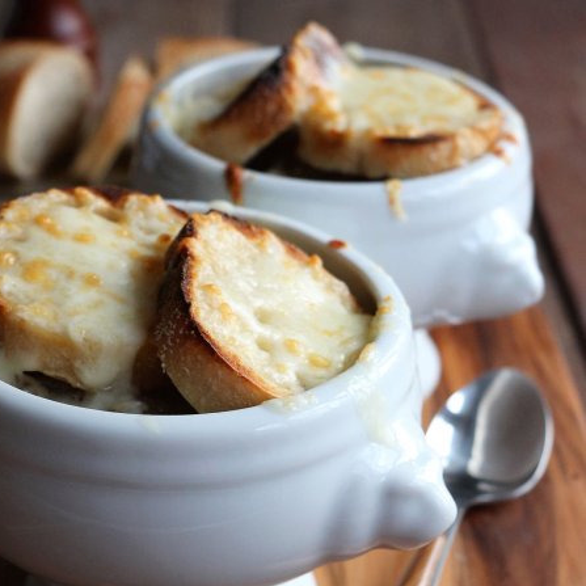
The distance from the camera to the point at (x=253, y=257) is 46 centimetres.
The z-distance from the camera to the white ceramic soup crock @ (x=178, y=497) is 41 centimetres.
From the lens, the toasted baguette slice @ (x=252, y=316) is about 44 centimetres away.
